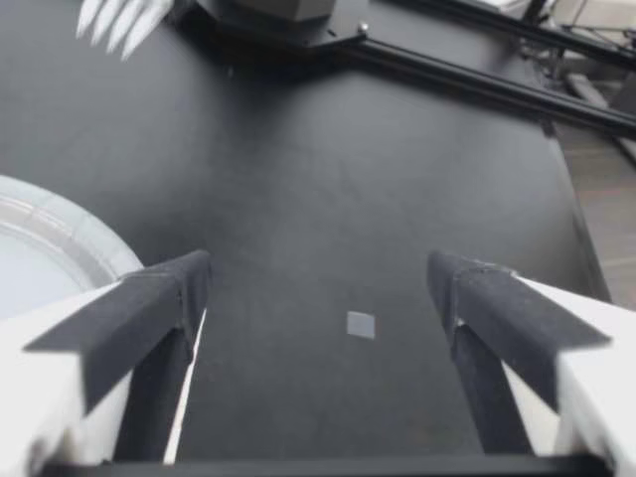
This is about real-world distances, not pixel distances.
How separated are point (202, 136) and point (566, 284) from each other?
313 mm

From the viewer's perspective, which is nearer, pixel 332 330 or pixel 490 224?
pixel 332 330

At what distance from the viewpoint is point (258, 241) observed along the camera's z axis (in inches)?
17.47

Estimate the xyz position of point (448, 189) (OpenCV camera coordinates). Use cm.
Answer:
(9.5, -3.9, 54.5)

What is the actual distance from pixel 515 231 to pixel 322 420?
0.26 m

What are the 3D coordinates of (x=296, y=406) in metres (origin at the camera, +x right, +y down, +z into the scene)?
(-0.024, 0.100, 0.368)

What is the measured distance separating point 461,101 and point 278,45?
0.19 meters

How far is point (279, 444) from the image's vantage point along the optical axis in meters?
0.35

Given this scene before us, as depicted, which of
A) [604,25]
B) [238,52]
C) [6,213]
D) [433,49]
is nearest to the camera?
[6,213]

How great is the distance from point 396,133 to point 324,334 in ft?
0.79

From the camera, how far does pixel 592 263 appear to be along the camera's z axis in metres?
0.54

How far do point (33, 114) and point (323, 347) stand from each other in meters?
0.27

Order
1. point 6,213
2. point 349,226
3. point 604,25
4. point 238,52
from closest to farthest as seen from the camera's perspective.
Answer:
point 6,213
point 349,226
point 238,52
point 604,25

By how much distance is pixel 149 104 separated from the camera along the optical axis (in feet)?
1.66

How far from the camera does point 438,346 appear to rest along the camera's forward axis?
42.8cm

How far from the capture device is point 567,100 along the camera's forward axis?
693 mm

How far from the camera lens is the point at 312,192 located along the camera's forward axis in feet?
1.62

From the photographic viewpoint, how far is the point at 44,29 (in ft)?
1.74

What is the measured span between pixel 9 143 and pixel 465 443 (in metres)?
0.36

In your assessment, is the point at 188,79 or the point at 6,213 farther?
the point at 188,79

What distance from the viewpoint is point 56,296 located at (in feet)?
1.19

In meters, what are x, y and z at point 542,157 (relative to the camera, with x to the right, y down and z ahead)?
(0.201, -0.077, 0.625)

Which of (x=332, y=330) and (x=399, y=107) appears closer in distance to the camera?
(x=332, y=330)
